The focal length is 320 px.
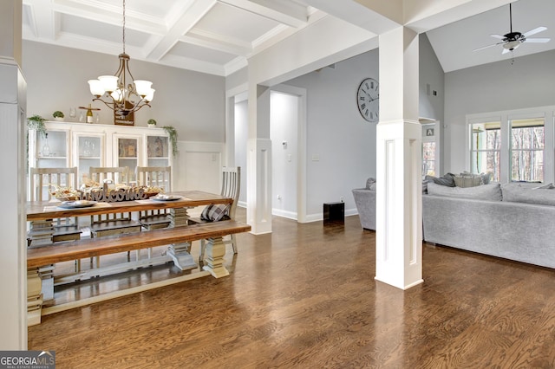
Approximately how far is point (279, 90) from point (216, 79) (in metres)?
1.49

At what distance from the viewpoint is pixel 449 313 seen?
84.1 inches

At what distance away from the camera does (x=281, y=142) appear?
5879 millimetres

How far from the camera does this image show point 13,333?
100 cm

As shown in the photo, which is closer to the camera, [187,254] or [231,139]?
[187,254]

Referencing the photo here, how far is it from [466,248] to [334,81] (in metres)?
3.53

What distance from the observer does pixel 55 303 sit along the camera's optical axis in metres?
2.27

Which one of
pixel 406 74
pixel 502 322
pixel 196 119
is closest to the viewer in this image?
pixel 502 322

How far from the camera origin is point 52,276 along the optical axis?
2.50 metres

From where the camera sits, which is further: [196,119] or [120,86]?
[196,119]

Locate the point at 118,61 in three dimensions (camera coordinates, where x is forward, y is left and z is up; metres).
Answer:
(4.89, 2.40, 1.85)

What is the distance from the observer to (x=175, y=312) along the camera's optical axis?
2.16 m

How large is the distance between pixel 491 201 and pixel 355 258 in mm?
1531

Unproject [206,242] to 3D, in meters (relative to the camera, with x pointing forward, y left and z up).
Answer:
(3.22, 0.70, -0.58)

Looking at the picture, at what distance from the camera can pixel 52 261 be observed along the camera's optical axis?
79.7 inches

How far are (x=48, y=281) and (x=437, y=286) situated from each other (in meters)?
3.01

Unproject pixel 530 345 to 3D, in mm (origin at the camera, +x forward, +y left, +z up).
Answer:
(1758, -1368, -870)

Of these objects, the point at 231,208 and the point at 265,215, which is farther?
the point at 265,215

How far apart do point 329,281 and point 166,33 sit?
3541mm

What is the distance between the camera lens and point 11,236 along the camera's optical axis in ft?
3.20

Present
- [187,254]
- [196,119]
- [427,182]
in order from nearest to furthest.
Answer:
[187,254] < [427,182] < [196,119]

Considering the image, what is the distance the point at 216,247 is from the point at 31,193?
187 centimetres

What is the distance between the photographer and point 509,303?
2279mm
